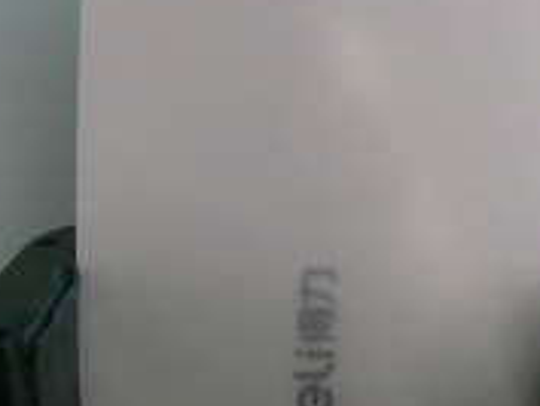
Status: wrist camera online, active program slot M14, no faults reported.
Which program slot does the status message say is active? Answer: The active program slot is M14.
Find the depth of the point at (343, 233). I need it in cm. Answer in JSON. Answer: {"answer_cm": 8.4}
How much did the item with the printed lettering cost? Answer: can't tell from the photo
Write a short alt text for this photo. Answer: A close-up of a pale, flat surface with grey sideways lettering and a dark gripper part at the left edge.
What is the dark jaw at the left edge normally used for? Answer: gripping objects
